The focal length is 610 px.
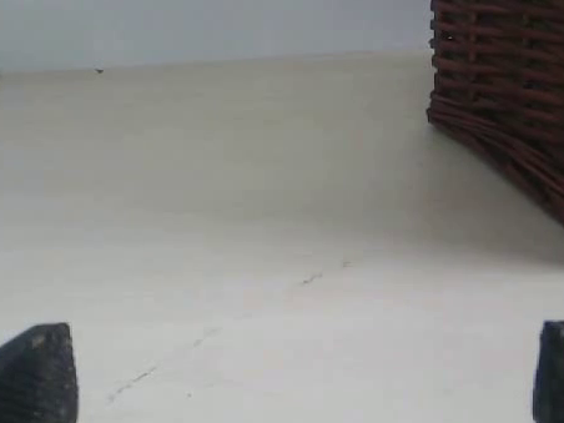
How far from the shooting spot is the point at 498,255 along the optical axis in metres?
0.38

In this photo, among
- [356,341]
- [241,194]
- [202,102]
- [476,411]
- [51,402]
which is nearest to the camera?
[51,402]

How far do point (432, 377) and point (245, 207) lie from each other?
192 mm

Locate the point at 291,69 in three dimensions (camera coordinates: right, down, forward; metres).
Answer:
(0.010, -0.149, 0.640)

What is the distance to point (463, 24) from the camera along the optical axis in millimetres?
412

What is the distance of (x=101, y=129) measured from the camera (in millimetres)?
569

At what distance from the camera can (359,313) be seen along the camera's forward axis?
35.5 cm

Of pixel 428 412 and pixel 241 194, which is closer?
pixel 428 412

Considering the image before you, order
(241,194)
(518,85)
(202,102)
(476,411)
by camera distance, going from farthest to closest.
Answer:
(202,102), (241,194), (518,85), (476,411)

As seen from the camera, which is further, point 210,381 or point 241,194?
point 241,194

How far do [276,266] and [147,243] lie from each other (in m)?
0.10

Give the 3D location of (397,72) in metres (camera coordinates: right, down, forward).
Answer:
(0.115, -0.138, 0.608)

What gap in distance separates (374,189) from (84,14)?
15.18 inches

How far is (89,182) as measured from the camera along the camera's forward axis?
49.8 cm

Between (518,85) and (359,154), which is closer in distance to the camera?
(518,85)

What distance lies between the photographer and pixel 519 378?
12.17 inches

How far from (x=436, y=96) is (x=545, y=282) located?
0.20 metres

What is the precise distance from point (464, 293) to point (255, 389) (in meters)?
0.14

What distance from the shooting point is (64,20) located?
0.65 meters

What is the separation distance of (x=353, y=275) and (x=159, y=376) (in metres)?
0.13

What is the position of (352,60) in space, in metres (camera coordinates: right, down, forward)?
(0.074, -0.159, 0.643)

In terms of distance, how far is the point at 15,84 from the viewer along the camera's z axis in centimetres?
66.8

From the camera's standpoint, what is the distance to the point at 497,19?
0.39 metres
